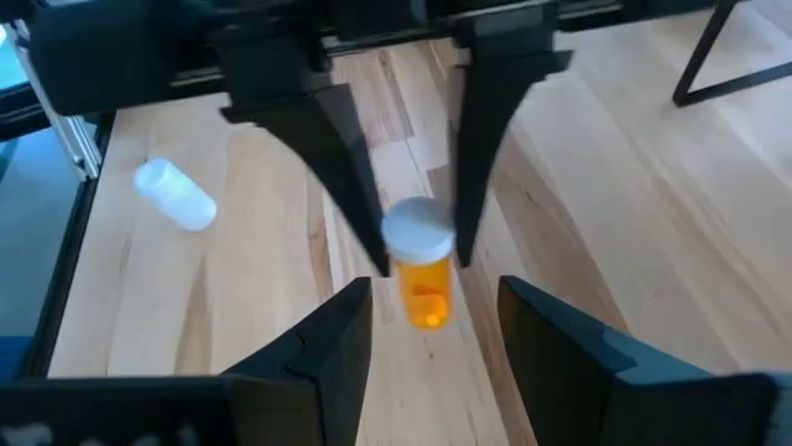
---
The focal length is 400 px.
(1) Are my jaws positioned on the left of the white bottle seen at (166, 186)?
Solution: No
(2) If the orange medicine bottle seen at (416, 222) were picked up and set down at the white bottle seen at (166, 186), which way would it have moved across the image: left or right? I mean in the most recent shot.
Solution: Left
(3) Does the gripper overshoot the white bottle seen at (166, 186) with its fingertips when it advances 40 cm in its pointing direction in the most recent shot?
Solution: Yes
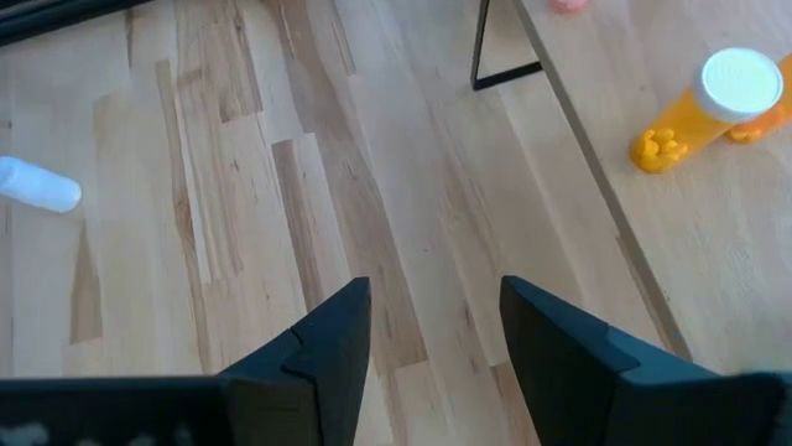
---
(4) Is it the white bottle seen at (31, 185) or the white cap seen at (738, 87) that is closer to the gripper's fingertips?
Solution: The white cap
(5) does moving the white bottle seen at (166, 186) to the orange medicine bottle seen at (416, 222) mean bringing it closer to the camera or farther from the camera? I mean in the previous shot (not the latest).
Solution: Closer
